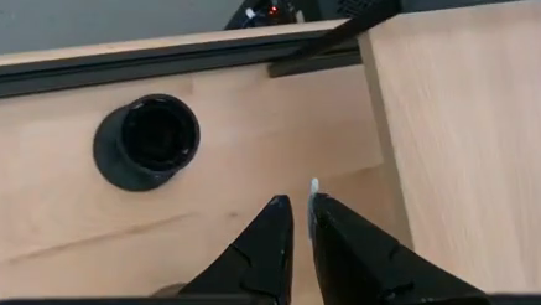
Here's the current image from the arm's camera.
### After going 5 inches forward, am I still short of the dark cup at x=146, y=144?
No

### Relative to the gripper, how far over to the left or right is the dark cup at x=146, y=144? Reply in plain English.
2.2 inches left.

